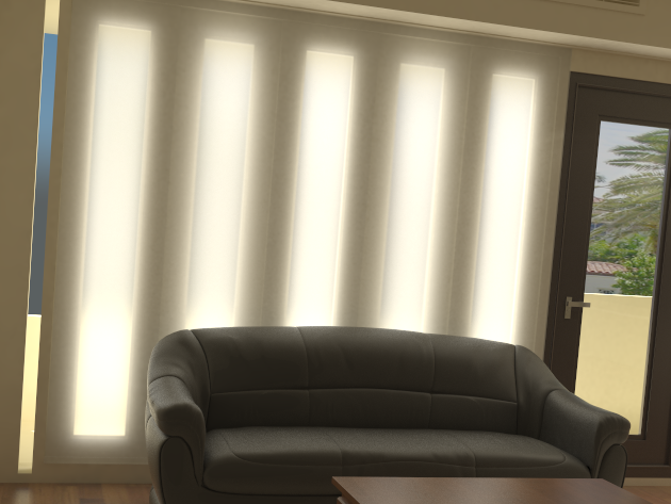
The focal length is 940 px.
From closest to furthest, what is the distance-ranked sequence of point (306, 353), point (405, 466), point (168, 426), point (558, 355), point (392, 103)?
1. point (168, 426)
2. point (405, 466)
3. point (306, 353)
4. point (392, 103)
5. point (558, 355)

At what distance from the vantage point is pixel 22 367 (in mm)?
4803

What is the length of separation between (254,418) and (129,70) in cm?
189

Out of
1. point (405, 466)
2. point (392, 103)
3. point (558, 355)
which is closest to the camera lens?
point (405, 466)

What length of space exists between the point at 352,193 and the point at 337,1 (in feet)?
3.37

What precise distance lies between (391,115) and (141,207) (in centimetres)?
148

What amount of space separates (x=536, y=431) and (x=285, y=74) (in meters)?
2.34

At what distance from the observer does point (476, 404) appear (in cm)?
504

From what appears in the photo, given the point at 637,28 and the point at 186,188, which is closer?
the point at 186,188

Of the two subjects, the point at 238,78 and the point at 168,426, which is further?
the point at 238,78

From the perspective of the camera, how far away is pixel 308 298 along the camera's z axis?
5.21 meters

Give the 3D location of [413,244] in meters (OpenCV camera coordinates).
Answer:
(0.44, -0.04, 5.38)

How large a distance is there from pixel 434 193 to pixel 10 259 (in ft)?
7.66

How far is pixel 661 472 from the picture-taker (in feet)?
19.5

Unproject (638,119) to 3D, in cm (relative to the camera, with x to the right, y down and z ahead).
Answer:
(183, -79, 582)

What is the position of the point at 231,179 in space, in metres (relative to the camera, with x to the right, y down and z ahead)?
(-0.56, -0.39, 5.06)

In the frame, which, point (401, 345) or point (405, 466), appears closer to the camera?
point (405, 466)

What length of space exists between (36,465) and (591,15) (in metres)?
3.85

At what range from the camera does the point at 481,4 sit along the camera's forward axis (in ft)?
16.8

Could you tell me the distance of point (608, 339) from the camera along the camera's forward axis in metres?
5.85

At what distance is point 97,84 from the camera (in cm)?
483

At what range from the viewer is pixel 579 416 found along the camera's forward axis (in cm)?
477

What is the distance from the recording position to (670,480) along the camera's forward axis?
5.96 metres
